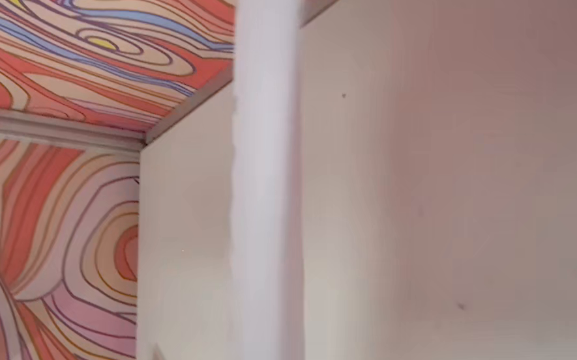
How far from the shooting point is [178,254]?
56.9 cm

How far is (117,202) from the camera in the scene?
0.742 metres

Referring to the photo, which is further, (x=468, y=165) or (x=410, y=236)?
(x=410, y=236)

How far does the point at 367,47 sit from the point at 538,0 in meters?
0.112

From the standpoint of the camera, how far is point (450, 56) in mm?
284

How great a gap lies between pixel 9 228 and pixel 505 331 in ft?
2.216

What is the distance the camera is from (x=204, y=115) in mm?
543

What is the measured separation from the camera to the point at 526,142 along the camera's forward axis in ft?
0.799

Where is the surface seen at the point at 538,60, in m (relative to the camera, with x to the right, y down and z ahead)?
(0.121, -0.054, 0.245)

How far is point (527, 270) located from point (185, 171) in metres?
0.429

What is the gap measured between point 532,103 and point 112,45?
1.409ft

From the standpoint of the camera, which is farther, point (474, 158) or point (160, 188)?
point (160, 188)

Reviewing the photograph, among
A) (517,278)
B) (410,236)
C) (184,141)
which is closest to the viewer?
(517,278)

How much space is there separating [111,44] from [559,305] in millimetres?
474

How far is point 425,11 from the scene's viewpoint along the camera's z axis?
11.91 inches

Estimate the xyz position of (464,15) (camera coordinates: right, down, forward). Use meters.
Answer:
(0.099, -0.088, 0.281)

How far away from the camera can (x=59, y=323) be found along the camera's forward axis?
650mm

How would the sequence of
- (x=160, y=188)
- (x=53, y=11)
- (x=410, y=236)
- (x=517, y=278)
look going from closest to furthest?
1. (x=517, y=278)
2. (x=410, y=236)
3. (x=53, y=11)
4. (x=160, y=188)

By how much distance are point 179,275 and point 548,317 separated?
43.1 centimetres

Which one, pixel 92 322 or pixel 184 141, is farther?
pixel 92 322

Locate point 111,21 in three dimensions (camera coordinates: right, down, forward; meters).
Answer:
(-0.192, -0.158, 0.455)

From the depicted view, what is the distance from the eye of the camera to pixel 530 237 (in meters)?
0.236

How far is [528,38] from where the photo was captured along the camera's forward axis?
25.0 centimetres
